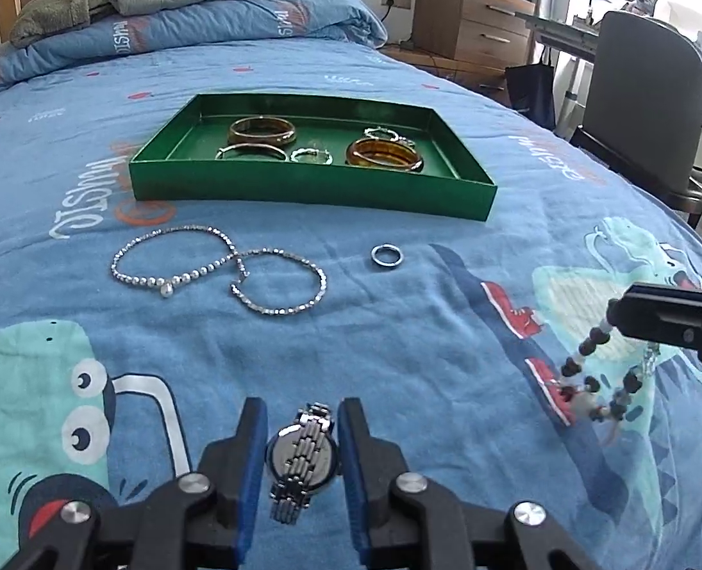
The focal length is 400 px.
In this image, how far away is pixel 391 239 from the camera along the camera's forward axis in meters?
0.28

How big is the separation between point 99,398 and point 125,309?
0.06 m

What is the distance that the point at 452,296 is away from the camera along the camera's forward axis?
247mm

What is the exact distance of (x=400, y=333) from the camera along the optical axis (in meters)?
0.22

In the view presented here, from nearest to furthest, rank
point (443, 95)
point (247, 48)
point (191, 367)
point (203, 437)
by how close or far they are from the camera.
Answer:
point (203, 437) < point (191, 367) < point (443, 95) < point (247, 48)

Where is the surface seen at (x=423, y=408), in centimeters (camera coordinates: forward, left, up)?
(18.9, -3.7, -6.1)

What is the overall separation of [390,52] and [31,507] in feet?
5.98

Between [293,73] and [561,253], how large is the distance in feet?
2.01

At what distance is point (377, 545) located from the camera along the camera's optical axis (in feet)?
0.20

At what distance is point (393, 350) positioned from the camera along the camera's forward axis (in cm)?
21.2

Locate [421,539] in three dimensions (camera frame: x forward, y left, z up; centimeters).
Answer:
(6.0, -1.4, -4.6)

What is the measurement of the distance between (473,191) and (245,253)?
186mm

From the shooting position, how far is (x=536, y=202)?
0.38m

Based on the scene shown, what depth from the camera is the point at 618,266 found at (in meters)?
0.31

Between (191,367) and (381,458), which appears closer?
(381,458)

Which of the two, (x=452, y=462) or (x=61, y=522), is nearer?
(x=61, y=522)

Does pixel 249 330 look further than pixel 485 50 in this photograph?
No

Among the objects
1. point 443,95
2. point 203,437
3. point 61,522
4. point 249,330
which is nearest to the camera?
point 61,522

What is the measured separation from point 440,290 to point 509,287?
0.188 feet

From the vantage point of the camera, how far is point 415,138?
45.5 cm

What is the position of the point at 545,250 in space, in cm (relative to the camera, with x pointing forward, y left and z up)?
(30.8, -16.8, 3.1)

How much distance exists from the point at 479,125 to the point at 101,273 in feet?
1.82

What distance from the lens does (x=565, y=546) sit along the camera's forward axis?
53 mm
